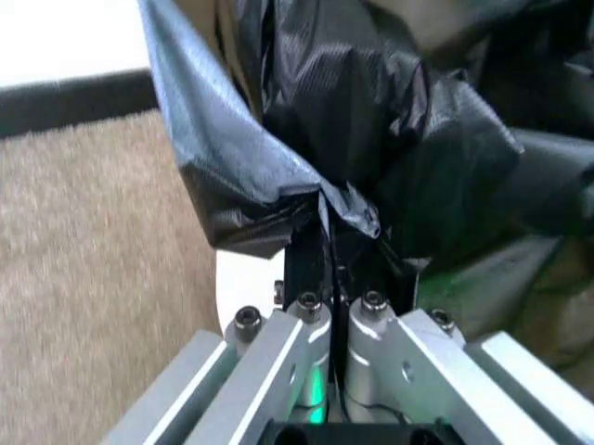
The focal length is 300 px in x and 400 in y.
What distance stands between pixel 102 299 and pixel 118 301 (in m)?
0.016

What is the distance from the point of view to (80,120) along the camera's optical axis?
0.408m

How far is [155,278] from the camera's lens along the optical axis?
0.347 metres

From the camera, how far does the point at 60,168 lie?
37.8cm

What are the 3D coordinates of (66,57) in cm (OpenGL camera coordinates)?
(-27.7, 15.2, -36.0)

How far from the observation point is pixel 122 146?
0.416 meters

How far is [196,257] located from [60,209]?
164mm

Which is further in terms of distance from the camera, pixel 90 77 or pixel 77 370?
pixel 90 77

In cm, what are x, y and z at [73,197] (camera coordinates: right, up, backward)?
(-27.1, 2.4, -36.5)

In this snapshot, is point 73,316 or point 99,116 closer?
point 73,316

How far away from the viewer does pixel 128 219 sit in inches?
14.62

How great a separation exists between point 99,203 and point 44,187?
6.4 centimetres

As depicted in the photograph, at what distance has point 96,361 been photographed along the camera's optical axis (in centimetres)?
29.6

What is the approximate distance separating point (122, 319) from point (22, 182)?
0.613ft

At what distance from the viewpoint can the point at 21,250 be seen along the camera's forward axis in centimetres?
32.4

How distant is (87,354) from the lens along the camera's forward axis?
0.296 metres

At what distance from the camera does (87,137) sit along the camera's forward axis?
407 millimetres

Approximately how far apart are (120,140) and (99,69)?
0.234ft

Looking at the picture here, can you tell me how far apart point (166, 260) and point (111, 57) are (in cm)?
21.4

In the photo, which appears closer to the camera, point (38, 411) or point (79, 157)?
point (38, 411)

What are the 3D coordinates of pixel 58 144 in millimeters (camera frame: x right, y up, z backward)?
(-311, 79, -391)
